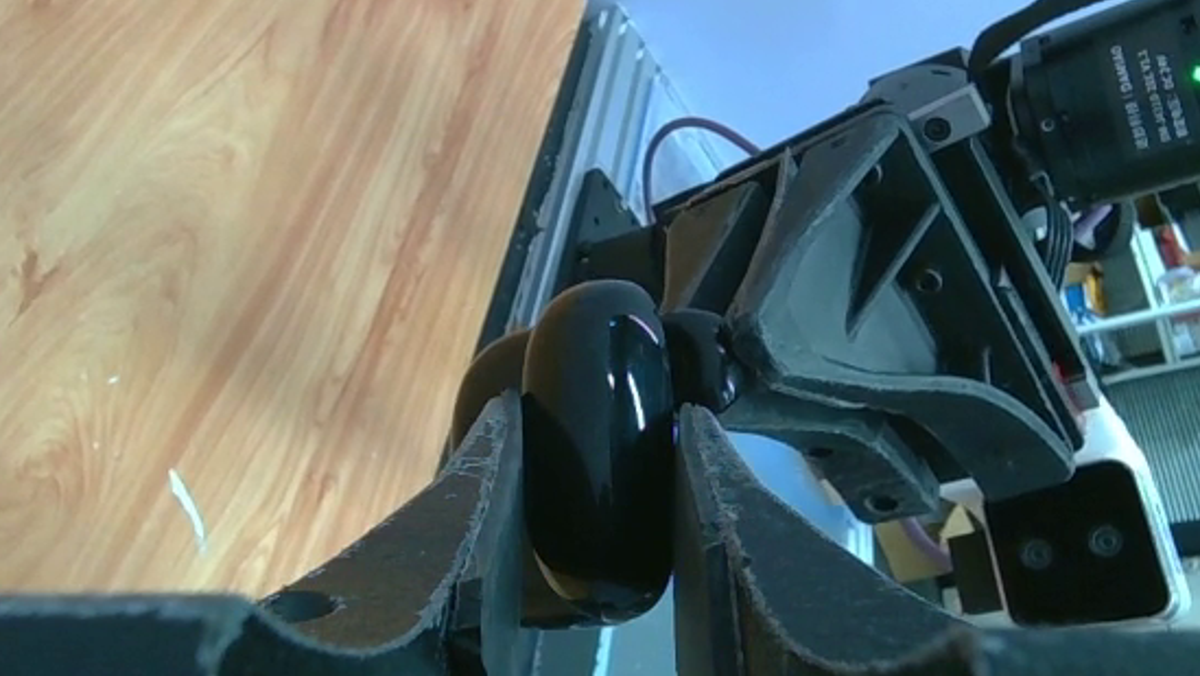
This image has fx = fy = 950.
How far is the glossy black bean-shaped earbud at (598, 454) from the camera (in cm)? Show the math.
Real span ≈ 5.0 cm
Edge pixels: (598, 281), (598, 620)
Apparent span = 620 - 281 = 339 px
Distance from the camera = focal length × real span / apparent span = 950 × 5.0 / 339 = 14.0 cm
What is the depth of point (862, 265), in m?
0.198
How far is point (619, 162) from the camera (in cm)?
75.0
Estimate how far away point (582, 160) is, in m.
0.699
